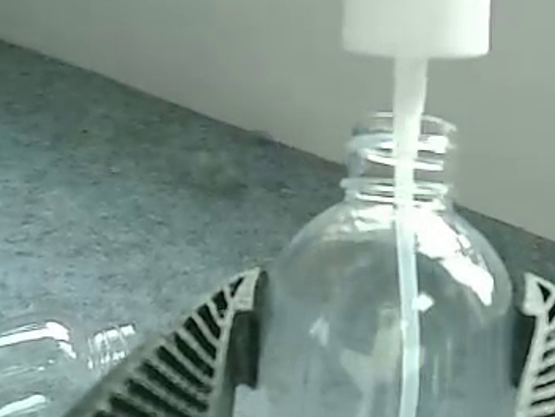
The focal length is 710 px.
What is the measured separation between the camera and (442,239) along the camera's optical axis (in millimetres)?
118

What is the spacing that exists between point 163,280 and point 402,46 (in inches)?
11.11

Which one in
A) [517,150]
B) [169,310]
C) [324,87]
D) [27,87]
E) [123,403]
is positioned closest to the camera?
[123,403]

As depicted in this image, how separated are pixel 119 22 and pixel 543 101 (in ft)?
1.085

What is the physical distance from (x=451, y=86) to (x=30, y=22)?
362mm

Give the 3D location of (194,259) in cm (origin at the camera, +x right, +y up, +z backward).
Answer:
(-4.4, -2.7, -39.0)

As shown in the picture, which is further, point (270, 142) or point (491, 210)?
point (270, 142)

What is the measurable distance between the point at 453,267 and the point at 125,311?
253 mm

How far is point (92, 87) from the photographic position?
56.7 cm

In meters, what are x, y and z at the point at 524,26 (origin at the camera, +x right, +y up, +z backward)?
(0.151, 0.111, -0.416)

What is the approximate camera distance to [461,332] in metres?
0.115

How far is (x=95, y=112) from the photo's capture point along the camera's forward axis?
53.0 centimetres

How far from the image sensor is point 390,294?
0.115 m

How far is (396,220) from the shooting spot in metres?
0.117

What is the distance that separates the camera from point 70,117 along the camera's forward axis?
1.693ft

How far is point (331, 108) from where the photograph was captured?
1.659 feet

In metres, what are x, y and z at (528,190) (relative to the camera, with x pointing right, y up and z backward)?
(0.166, 0.011, -0.457)

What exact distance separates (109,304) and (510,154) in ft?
0.869

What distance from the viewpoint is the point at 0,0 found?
61.8 centimetres

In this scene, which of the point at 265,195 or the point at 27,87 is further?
the point at 27,87

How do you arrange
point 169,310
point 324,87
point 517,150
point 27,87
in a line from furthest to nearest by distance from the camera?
point 27,87 > point 324,87 > point 517,150 > point 169,310

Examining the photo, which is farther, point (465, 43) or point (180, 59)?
point (180, 59)
